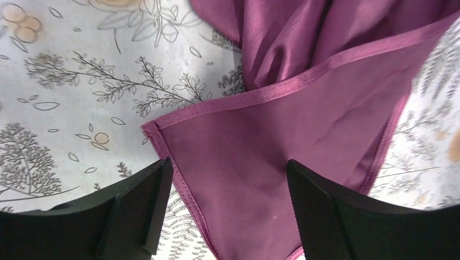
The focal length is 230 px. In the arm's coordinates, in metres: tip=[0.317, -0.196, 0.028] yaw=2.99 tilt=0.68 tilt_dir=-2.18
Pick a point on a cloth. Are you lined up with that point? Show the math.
Cloth: at (317, 117)
Where the gripper would land if lowered straight down: (225, 159)
Error right in the picture: about 0.060 m
Error up in the picture: about 0.026 m
Picture right, in the arm's axes = (cos(yaw), sin(yaw)) = (cos(2.99), sin(2.99)) = (-0.989, 0.151)
Picture up, in the arm's axes = (-sin(yaw), cos(yaw)) = (-0.151, -0.989)
Move = error right * picture right + error up * picture up = 0.060 * (-0.989, 0.151) + 0.026 * (-0.151, -0.989) = (-0.063, -0.017) m
Target = tip + move = (0.317, -0.196) + (-0.063, -0.017) = (0.254, -0.213) m
Length of the move = sqrt((-0.063)^2 + (-0.017)^2) = 0.065 m
Lined up (within 0.02 m)? 0.065 >= 0.02, so no
